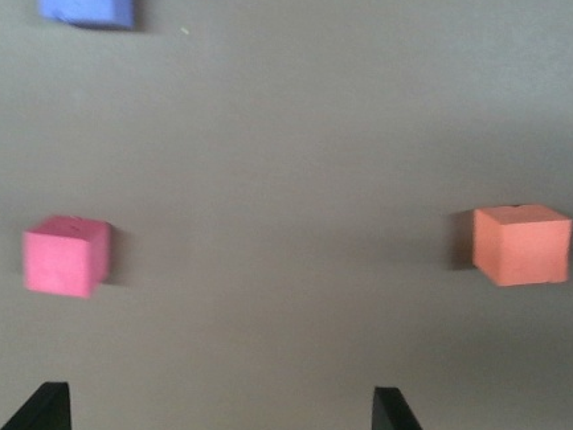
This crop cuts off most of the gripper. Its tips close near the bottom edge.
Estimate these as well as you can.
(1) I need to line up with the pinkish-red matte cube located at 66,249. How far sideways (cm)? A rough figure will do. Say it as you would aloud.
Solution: Left by seventeen centimetres.
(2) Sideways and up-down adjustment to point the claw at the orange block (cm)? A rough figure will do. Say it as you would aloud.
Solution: Right by twenty-five centimetres; up by two centimetres.
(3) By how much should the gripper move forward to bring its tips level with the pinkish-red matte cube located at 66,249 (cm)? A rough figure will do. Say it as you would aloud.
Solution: Thirty-two centimetres.
